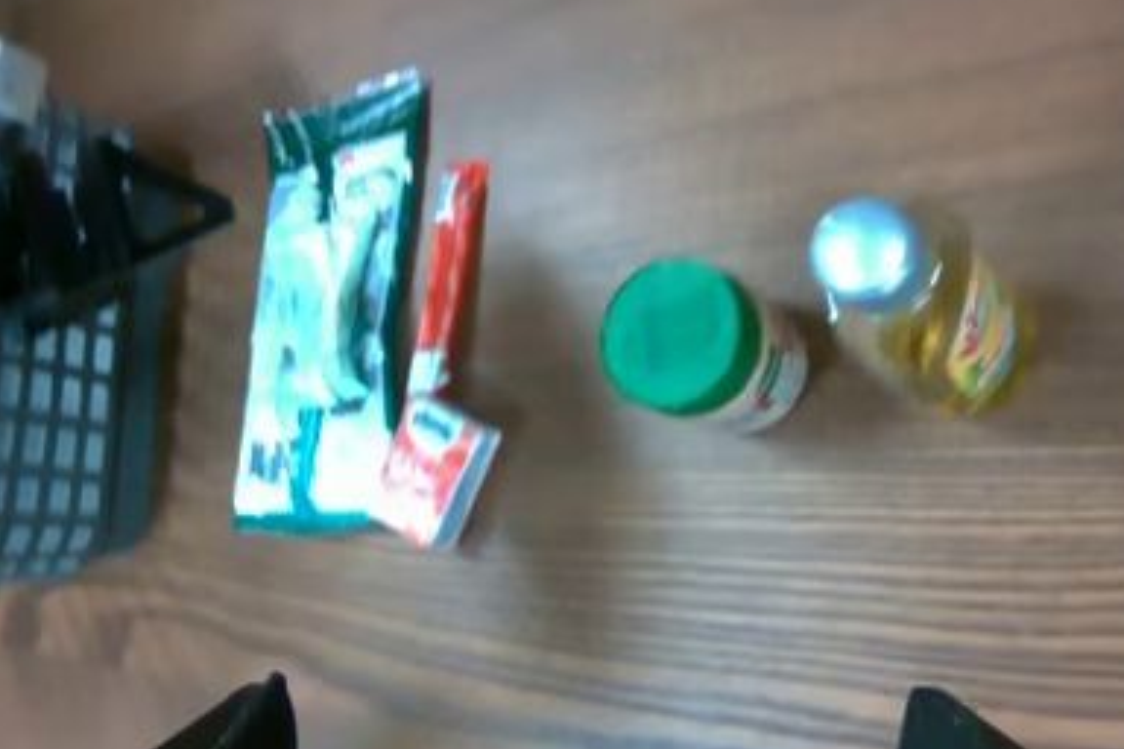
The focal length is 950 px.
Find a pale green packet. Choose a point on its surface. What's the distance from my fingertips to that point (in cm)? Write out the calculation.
Where the fingertips would meet: pixel (591, 731), depth ≈ 9.5 cm
Pale green packet: pixel (346, 147), depth ≈ 63.3 cm
Forward = object depth - fingertip depth = 63.3 - 9.5 = 53.8 cm
Right of the fingertips ≈ -16.4 cm
Down from the fingertips ≈ -19.2 cm
Total distance = √(forward² + right² + down²) = √(53.8² + (-16.4)² + (-19.2)²) = 59.4 cm
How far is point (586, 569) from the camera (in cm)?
49.6
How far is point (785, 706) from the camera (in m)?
0.429
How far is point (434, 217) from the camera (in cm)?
59.6
